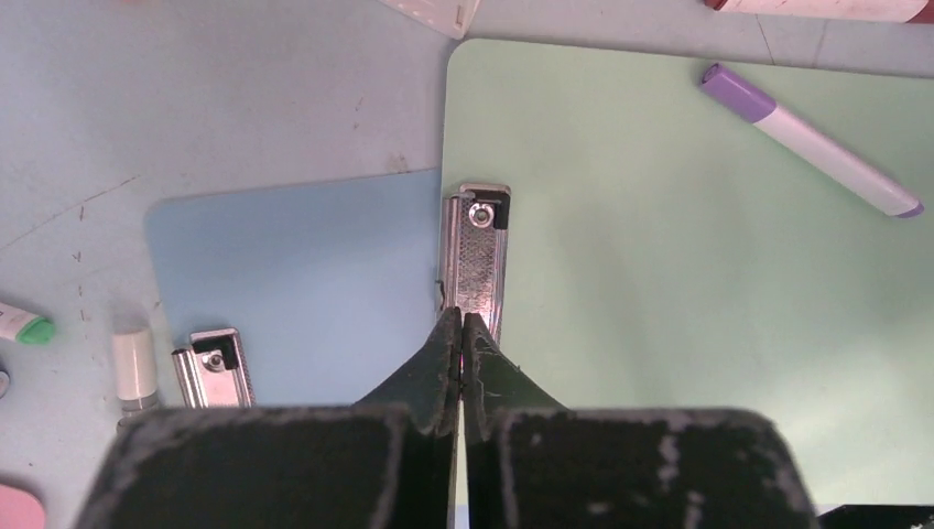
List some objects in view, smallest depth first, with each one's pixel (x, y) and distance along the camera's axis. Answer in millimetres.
1. green marker: [18, 325]; 201 mm
2. purple marker: [719, 82]; 202 mm
3. white bottle: [134, 365]; 204 mm
4. blue clipboard: [327, 289]; 215 mm
5. green clipboard: [664, 250]; 222 mm

